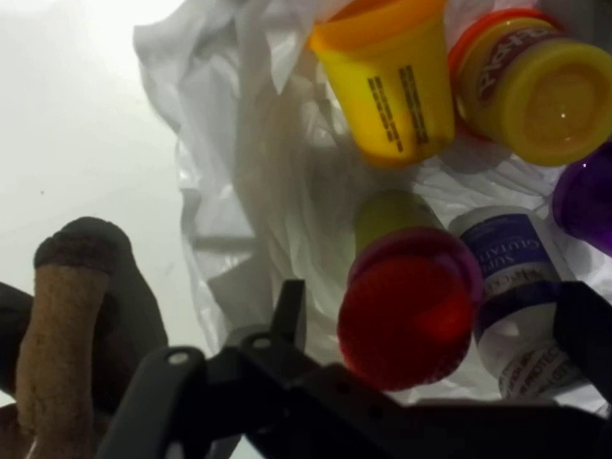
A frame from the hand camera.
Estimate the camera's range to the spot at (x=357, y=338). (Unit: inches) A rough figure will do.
The camera is 6in from the spot at (x=357, y=338).
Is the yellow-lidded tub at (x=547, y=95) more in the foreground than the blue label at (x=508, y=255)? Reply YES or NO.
YES
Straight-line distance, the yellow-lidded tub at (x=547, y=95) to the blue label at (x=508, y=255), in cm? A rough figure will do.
approx 6cm
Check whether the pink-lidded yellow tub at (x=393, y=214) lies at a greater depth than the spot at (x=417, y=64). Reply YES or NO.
YES
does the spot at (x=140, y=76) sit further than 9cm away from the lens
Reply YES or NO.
YES
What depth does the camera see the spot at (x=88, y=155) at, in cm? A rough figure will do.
I'd estimate 21cm.
